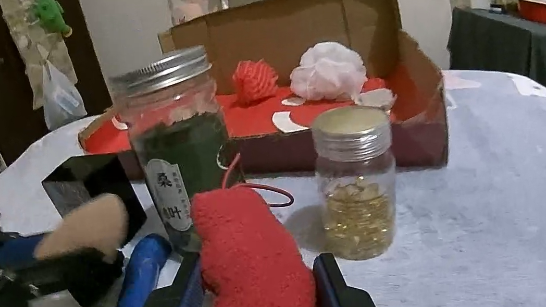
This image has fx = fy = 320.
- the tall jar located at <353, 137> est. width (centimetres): 4.1
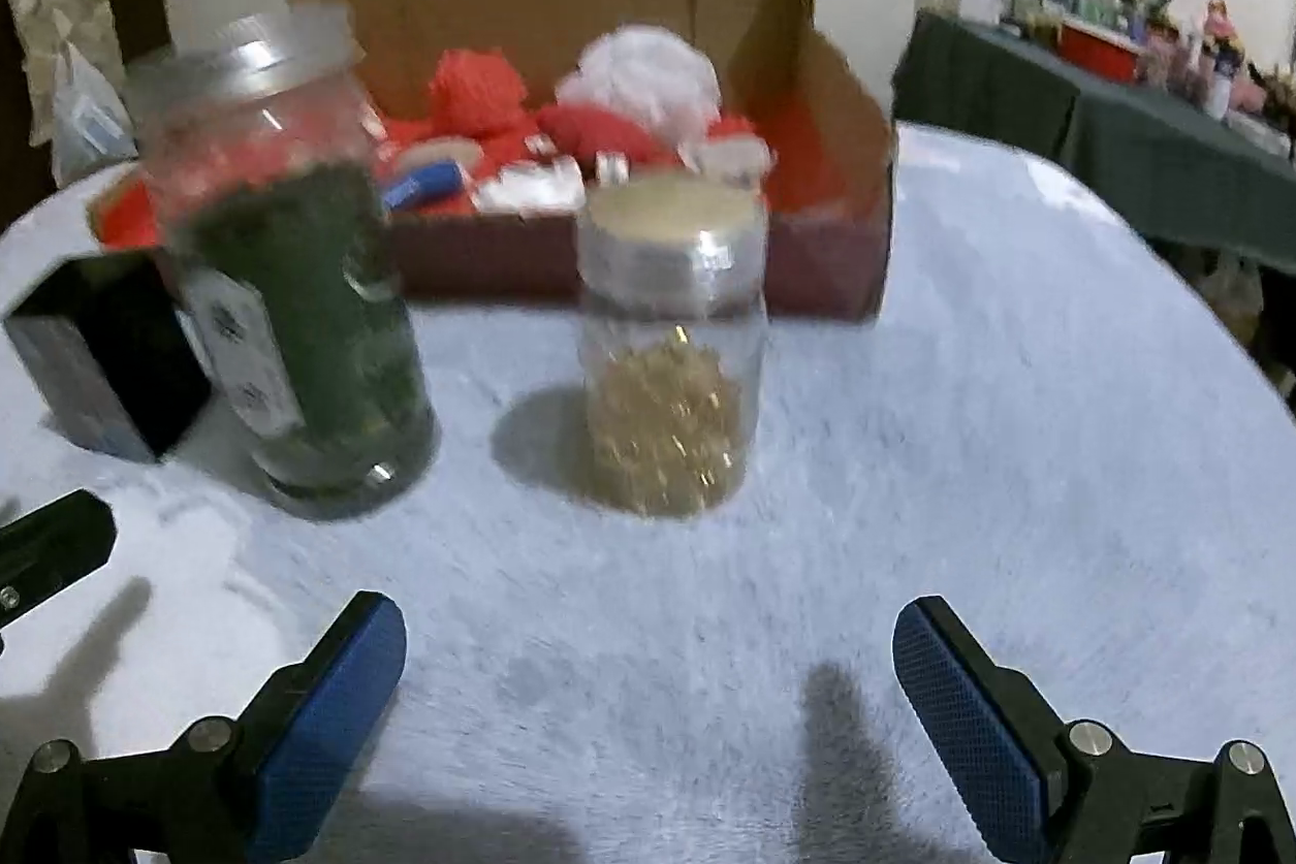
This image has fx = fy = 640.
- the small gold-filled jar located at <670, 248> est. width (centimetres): 4.1
